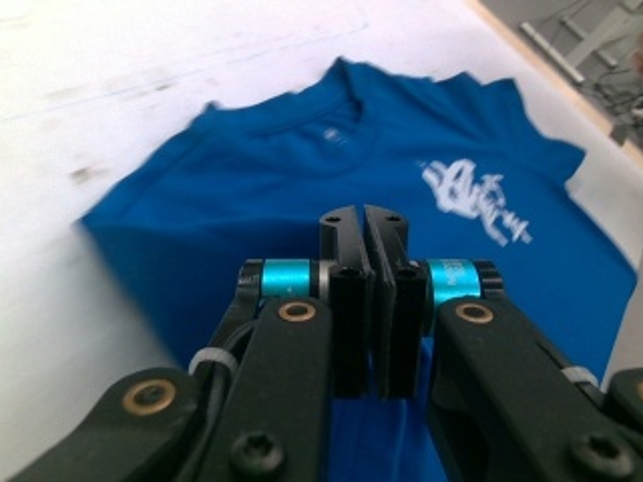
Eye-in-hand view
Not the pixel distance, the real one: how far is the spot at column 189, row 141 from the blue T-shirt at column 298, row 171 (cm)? 6.1
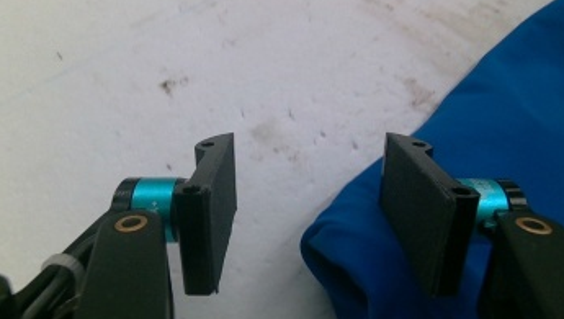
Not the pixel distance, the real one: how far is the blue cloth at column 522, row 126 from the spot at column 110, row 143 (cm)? 16.7
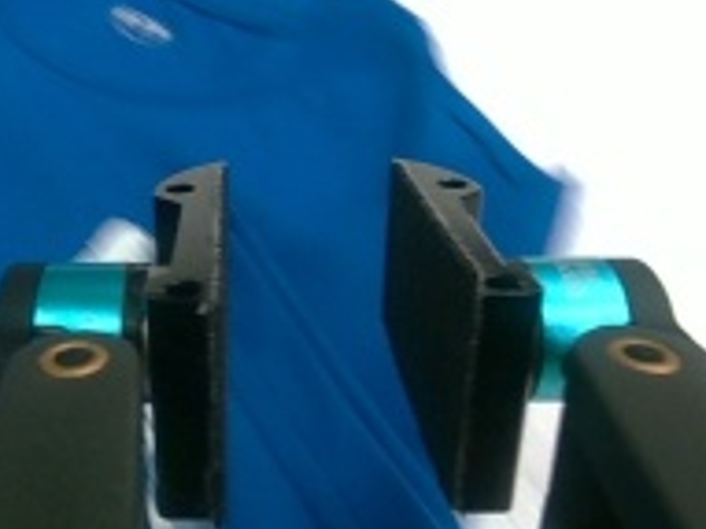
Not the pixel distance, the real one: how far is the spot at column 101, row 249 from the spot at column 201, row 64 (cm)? 6.3
